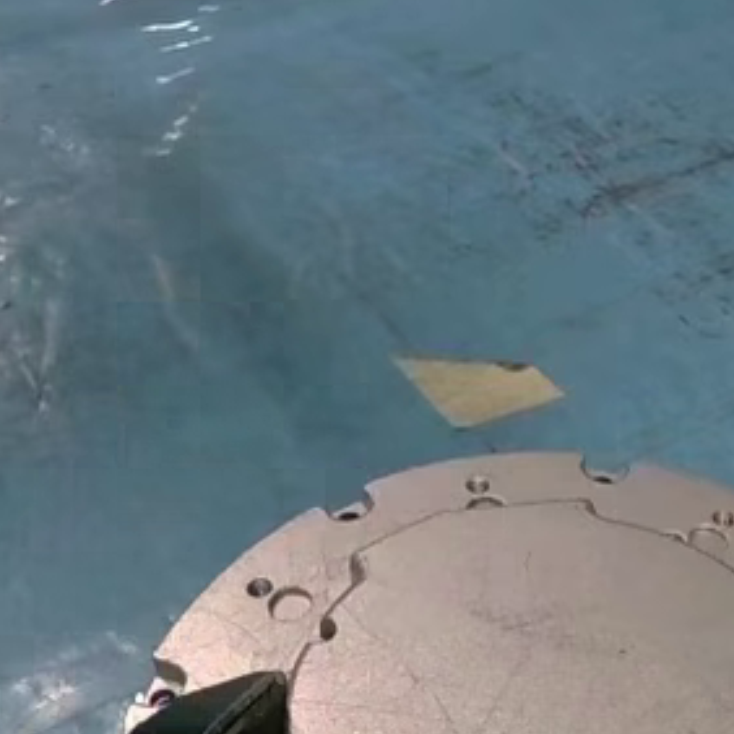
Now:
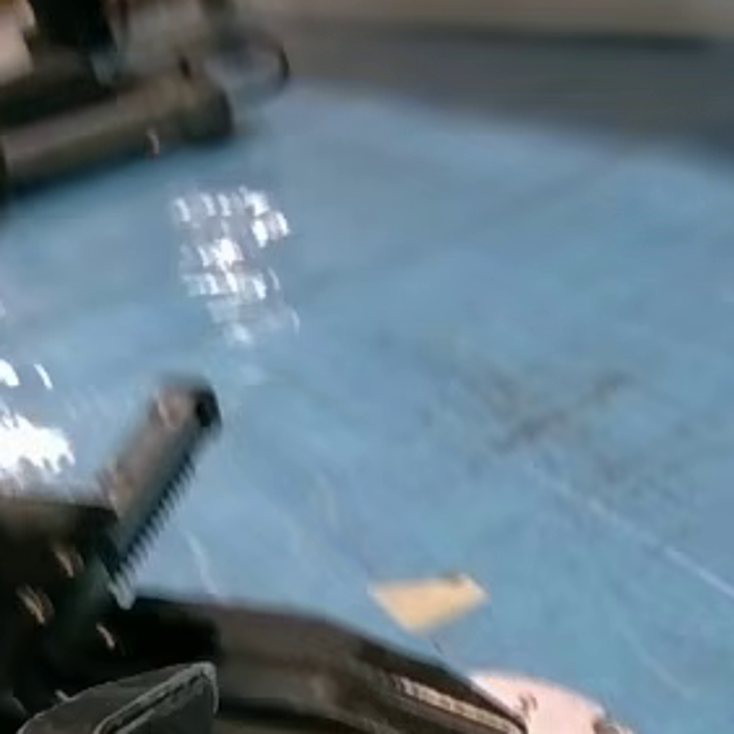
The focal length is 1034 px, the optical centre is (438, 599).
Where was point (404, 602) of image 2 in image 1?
[445, 385]
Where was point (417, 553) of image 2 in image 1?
[464, 323]
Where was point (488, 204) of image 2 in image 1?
out of view
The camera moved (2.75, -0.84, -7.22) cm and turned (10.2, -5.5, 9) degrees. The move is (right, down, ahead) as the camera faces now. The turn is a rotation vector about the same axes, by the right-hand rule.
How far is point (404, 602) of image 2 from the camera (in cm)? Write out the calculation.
Same point in image 1: (445, 385)
Lens distortion: small
Without the rotation = (445, 385) rotated by (-10.2, 5.5, -9) degrees = (525, 565)
Shift in x = 525 - 404 = 121 px
Pixels from centre = 525 - 438 = 87 px
Depth = (focal length * move right - pixels from centre * move ahead) / shift = (1034 * 2.75 - 87 * (-7.22)) / 121 = (2843.5 - (-628.14)) / 121 = 3471.64 / 121 = 28.7 cm
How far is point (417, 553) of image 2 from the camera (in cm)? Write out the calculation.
Same point in image 1: (464, 323)
Lens distortion: small
Without the rotation = (464, 323) rotated by (-10.2, 5.5, -9) degrees = (533, 503)
Shift in x = 533 - 417 = 116 px
Pixels from centre = 533 - 438 = 95 px
Depth = (focal length * move right - pixels from centre * move ahead) / shift = (1034 * 2.75 - 95 * (-7.22)) / 116 = (2843.5 - (-685.9)) / 116 = 3529.4 / 116 = 30.4 cm
